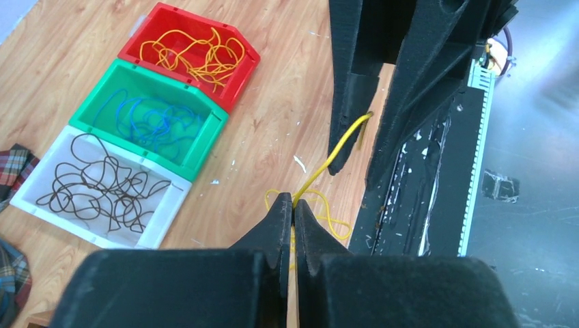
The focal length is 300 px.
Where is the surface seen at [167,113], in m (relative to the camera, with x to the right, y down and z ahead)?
(-0.213, -0.091, 0.493)

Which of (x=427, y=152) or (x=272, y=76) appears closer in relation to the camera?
(x=427, y=152)

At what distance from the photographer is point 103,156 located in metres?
0.420

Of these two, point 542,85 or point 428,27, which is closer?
point 428,27

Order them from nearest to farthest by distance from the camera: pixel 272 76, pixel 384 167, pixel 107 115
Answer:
pixel 384 167, pixel 107 115, pixel 272 76

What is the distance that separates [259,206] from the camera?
1.484 ft

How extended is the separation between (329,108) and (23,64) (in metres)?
0.552

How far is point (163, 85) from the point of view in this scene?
0.437 meters

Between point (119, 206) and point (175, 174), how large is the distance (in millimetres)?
112

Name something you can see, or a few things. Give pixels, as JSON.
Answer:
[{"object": "yellow cable", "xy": [330, 158]}]

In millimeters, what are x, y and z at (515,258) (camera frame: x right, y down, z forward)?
(328, 136, 432)

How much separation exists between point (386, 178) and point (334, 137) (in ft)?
1.196

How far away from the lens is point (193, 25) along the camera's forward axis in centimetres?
47.9

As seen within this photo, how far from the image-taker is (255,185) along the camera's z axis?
463 mm

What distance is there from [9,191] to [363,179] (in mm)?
545

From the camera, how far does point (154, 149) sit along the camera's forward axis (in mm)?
473

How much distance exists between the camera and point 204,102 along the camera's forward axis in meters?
0.434

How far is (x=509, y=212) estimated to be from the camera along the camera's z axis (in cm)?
45.3
